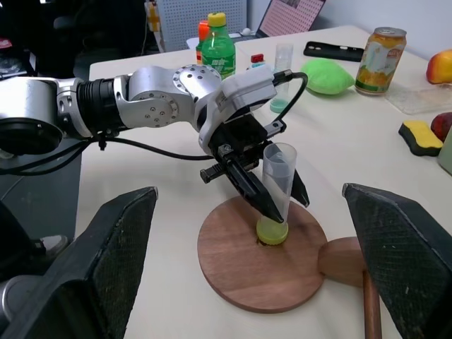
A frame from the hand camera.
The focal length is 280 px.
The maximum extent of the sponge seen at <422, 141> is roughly 7.5 cm.
